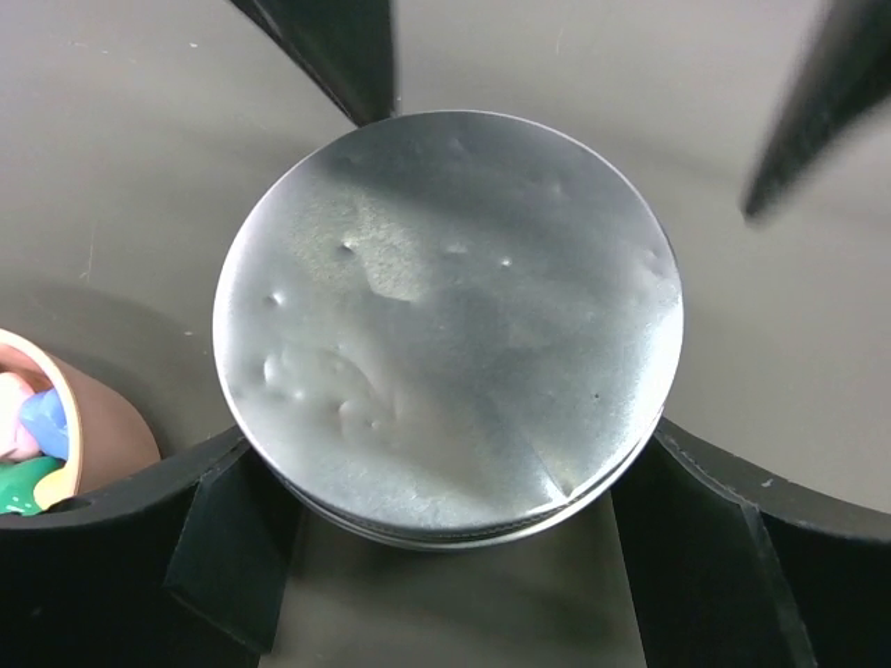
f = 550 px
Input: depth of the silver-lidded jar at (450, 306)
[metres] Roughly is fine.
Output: 0.09 m.
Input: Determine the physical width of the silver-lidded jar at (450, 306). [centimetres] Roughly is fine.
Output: 8 cm.
